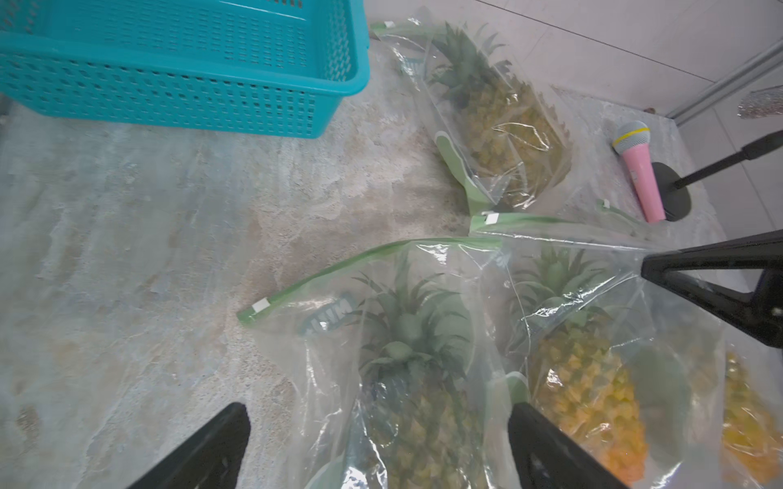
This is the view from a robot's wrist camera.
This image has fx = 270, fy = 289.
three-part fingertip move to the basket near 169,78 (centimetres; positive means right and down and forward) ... -17.3, -10.9, 20.1
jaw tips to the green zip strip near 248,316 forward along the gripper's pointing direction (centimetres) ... 14.3
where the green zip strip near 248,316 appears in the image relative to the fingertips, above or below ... above
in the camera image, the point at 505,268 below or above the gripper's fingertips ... above
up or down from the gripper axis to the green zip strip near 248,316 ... down
